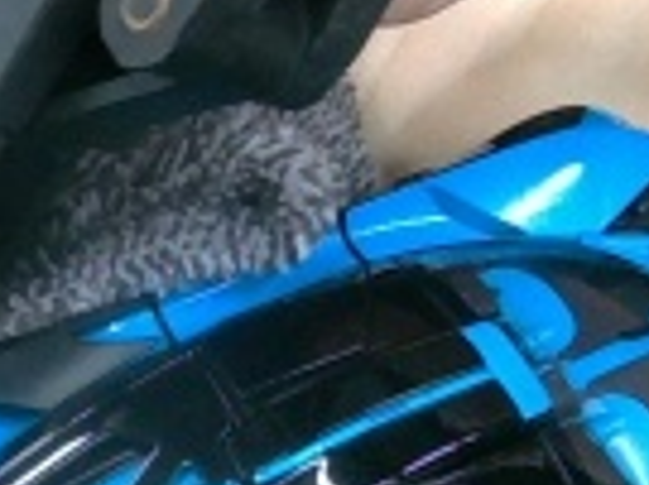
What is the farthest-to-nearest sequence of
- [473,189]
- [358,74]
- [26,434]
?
[358,74] → [473,189] → [26,434]

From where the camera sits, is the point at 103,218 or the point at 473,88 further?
the point at 473,88

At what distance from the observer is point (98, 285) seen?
0.117m

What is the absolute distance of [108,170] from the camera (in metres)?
0.113

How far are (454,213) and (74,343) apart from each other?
0.161 feet

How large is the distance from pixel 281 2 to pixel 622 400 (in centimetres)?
5.9

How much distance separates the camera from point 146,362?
0.109 meters

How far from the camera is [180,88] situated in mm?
89

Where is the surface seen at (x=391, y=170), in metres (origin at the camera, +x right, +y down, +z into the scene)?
(0.010, -0.011, 0.169)

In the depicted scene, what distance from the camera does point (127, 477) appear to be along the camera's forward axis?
100 mm

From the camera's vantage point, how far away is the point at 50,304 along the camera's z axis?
0.378ft

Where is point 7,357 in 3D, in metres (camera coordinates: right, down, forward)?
(-0.034, 0.012, 0.108)

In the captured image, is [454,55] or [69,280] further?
[454,55]

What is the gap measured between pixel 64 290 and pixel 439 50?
0.306 ft

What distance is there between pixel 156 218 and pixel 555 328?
1.81 inches

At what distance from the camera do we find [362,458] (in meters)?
0.103

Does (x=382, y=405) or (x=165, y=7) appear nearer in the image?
(x=165, y=7)

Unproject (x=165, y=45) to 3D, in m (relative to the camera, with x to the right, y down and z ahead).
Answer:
(-0.012, -0.015, 0.081)

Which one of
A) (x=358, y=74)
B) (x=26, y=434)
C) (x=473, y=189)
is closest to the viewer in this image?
(x=26, y=434)

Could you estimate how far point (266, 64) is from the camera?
0.282ft

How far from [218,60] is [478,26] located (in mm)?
115

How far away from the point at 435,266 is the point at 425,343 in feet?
0.043

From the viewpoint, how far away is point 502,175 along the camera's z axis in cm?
13.5
